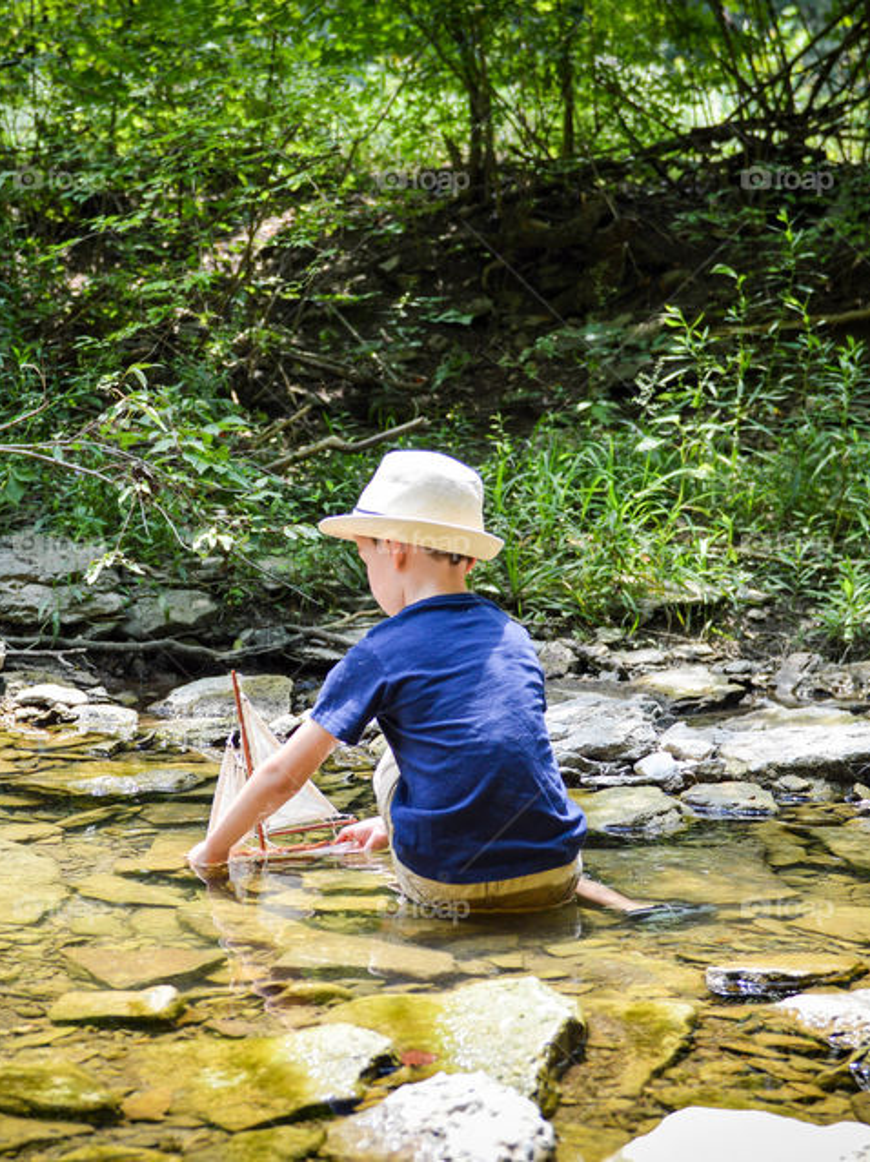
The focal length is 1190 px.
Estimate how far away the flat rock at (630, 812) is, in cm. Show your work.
Edges: (583, 812), (689, 812)
Actual size ≈ 33.0 cm
Size in pixels = 689 - 583 = 106 px
Depth = focal length × actual size / size in pixels = 1190 × 33.0 / 106 = 370.5 cm
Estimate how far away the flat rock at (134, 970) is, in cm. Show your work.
Edges: (65, 960), (224, 956)
Actual size ≈ 33.0 cm
Size in pixels = √((224 - 65)² + (960 - 956)²) = 159 px
Depth = focal length × actual size / size in pixels = 1190 × 33.0 / 159 = 247.0 cm
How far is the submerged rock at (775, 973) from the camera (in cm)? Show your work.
Edges: (705, 982), (867, 969)
Actual size ≈ 32.0 cm
Size in pixels = √((867 - 705)² + (982 - 969)²) = 163 px
Depth = focal length × actual size / size in pixels = 1190 × 32.0 / 163 = 233.6 cm
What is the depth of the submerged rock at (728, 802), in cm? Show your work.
Edges: (680, 799), (775, 799)
Actual size ≈ 30.5 cm
Size in pixels = 775 - 680 = 95 px
Depth = focal length × actual size / size in pixels = 1190 × 30.5 / 95 = 382.1 cm
